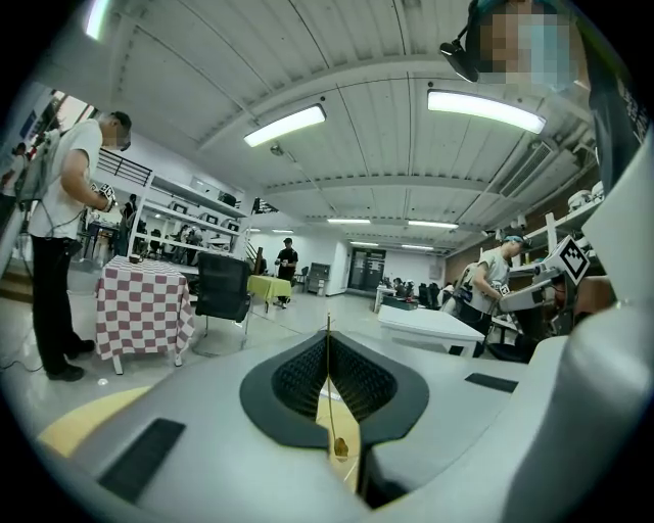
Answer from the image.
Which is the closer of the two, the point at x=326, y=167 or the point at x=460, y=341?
The point at x=460, y=341
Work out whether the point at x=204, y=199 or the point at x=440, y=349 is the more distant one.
The point at x=204, y=199
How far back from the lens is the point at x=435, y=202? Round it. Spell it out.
Three hundred eighteen centimetres
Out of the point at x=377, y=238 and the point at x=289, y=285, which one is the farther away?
The point at x=377, y=238
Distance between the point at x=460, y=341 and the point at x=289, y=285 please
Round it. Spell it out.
Three hundred thirty-two centimetres
